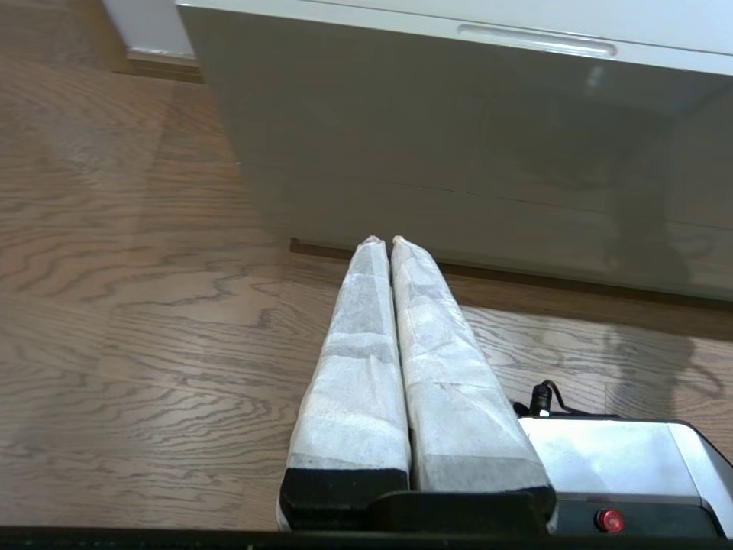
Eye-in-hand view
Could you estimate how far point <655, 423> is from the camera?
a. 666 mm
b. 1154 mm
a
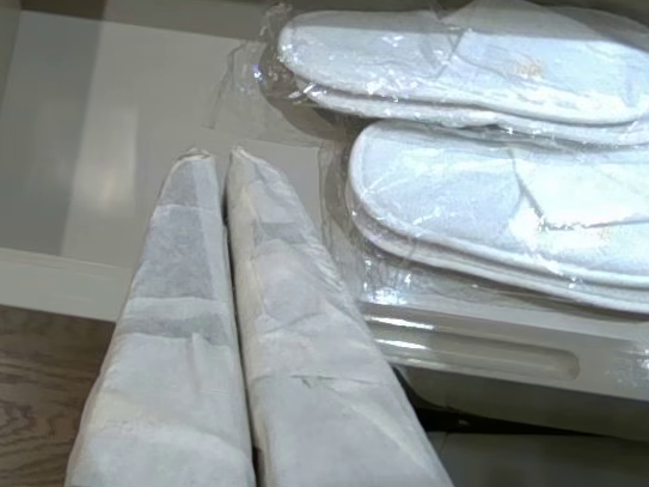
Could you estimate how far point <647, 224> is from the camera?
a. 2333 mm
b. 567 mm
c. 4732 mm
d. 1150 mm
b
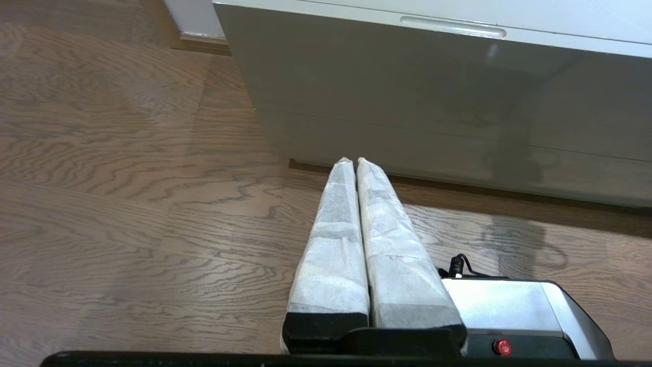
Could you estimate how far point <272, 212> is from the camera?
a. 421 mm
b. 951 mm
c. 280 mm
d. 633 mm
b
